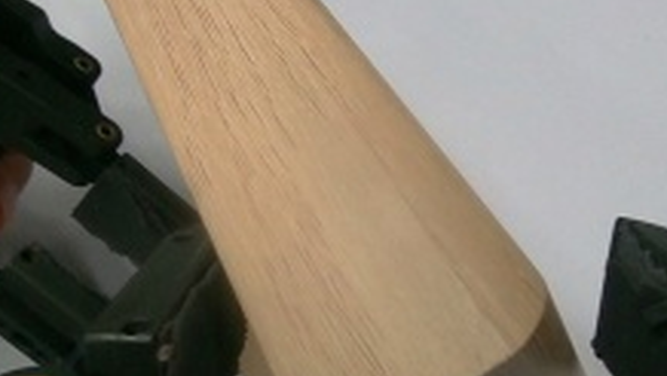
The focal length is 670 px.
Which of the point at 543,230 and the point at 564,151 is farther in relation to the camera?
the point at 564,151

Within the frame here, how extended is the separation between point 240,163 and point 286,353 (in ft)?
0.089

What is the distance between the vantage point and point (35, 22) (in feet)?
0.582

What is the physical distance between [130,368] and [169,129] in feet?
0.127

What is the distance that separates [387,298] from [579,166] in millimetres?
186

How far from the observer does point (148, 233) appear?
0.174m

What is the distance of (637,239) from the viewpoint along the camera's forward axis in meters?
0.090

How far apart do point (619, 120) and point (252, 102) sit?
0.196 metres

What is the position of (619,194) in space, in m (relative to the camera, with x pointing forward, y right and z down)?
(0.223, 0.098, 0.002)

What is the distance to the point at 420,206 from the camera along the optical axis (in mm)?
72

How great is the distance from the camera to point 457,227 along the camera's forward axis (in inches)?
2.75

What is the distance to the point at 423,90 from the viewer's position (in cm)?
26.5

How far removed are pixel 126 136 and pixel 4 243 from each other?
0.059 meters

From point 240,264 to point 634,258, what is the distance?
0.171ft

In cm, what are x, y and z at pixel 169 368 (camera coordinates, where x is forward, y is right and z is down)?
(6.7, -1.7, 1.8)

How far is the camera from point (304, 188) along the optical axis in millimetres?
79

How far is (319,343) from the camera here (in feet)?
0.221

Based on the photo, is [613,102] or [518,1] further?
[518,1]

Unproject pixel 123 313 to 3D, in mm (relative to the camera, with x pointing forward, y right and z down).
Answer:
(72, -22, 14)

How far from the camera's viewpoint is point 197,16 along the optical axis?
104mm

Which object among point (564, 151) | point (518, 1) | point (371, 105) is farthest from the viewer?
point (518, 1)

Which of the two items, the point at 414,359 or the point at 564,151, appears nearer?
the point at 414,359

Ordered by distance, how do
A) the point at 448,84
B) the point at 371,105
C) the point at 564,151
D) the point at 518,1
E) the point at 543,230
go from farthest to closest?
the point at 518,1 > the point at 448,84 > the point at 564,151 > the point at 543,230 > the point at 371,105
